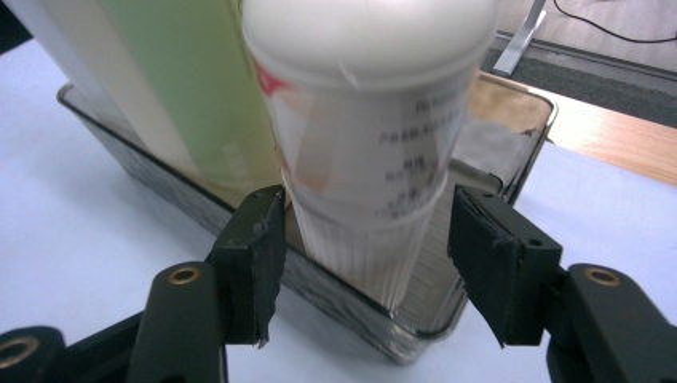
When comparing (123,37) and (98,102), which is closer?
(123,37)

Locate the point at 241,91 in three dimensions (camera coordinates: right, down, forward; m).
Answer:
(-0.043, -0.044, 0.154)

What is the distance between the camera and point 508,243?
7.5 cm

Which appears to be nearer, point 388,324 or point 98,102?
point 388,324

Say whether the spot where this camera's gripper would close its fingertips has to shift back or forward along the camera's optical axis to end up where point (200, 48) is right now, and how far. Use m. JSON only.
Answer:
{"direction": "forward", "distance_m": 0.019}

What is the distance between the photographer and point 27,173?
280 mm

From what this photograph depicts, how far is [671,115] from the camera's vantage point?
1129 millimetres

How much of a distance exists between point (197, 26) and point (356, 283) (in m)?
0.11

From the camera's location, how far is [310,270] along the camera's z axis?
0.15m

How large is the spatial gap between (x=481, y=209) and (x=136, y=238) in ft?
0.77

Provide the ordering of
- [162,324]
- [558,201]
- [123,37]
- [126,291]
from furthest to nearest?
[558,201], [126,291], [123,37], [162,324]

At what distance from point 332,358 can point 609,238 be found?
7.52 inches

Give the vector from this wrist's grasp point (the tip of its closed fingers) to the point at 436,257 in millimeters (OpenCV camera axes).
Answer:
(54, 36, 108)

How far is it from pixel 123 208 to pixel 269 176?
0.13m

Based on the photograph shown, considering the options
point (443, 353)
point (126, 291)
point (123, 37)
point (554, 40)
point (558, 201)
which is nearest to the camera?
point (123, 37)

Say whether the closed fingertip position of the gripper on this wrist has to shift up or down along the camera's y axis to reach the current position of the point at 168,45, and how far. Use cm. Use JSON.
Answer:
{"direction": "up", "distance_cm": 5.9}

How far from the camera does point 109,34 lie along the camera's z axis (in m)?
0.12

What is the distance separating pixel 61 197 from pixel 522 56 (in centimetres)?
151.7

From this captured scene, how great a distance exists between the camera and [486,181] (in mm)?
251

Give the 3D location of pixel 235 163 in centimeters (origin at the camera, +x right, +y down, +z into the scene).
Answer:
(-5.2, -1.4, 17.8)

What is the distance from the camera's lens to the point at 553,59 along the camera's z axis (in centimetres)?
131.9

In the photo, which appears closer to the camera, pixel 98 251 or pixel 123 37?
pixel 123 37

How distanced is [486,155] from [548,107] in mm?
58

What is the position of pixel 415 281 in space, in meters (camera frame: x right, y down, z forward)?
(0.048, 0.056, 0.212)

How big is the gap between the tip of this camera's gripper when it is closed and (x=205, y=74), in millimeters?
86

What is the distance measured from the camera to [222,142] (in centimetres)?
16.5

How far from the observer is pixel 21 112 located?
32.3cm
